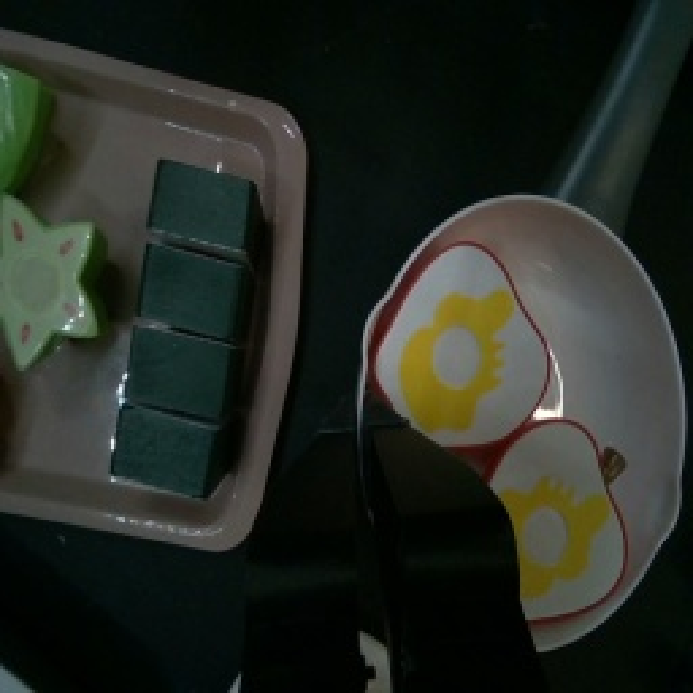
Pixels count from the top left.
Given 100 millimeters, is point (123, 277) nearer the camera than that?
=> Nope.
